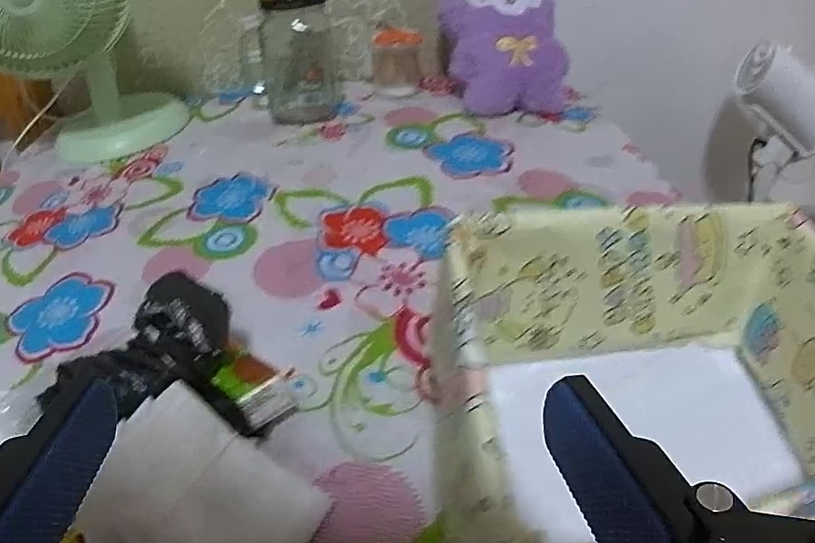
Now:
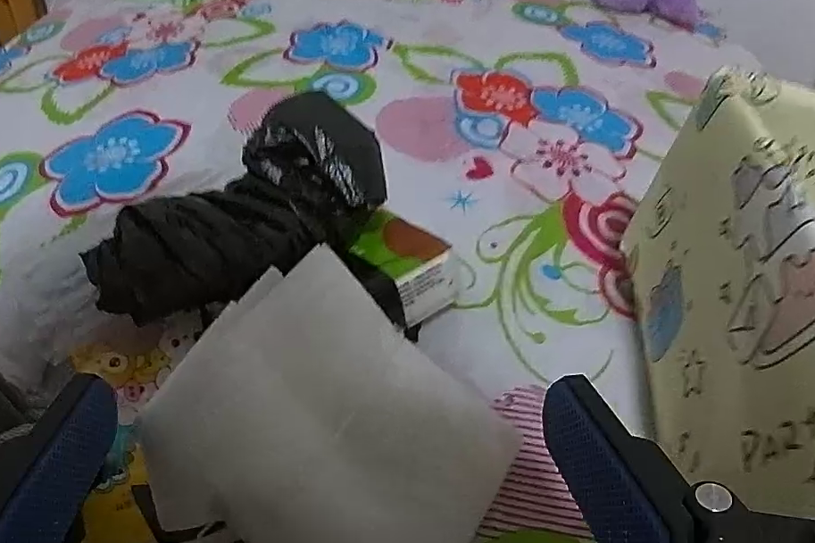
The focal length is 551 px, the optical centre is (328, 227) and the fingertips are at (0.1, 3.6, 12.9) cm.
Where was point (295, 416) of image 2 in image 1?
[158, 484]
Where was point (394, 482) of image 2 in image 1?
[225, 525]
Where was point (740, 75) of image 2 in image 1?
[470, 220]
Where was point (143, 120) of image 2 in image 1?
[79, 281]
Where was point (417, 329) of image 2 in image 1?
[263, 428]
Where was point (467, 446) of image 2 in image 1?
[280, 506]
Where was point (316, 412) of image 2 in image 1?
[171, 481]
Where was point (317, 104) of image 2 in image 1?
[179, 281]
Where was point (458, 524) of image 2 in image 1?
out of view
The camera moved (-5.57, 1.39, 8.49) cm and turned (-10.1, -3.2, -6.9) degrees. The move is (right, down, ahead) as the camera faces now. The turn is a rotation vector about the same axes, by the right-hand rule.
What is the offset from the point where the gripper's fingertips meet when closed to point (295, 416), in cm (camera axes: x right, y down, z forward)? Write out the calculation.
Same point in image 1: (158, 484)
Lens distortion: too large to triangulate
Depth ≈ 12.0 cm
Right of the camera ≈ -0.8 cm
Down from the camera ≈ 4.3 cm
From the fingertips = (right, down, depth) − fingertips = (-0.8, 4.3, 12.0) − (0.1, 3.6, 12.9) = (-0.9, 0.7, -0.9) cm
Is that point where the fingertips would close? yes
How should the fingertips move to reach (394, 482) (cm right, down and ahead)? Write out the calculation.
Same point in image 1: (225, 525)
Lens distortion: too large to triangulate
Depth ≈ 12.1 cm
Right of the camera ≈ 1.6 cm
Down from the camera ≈ 6.1 cm
From the fingertips = (right, down, depth) − fingertips = (1.6, 6.1, 12.1) − (0.1, 3.6, 12.9) = (1.5, 2.5, -0.8) cm
Is that point where the fingertips would close? no
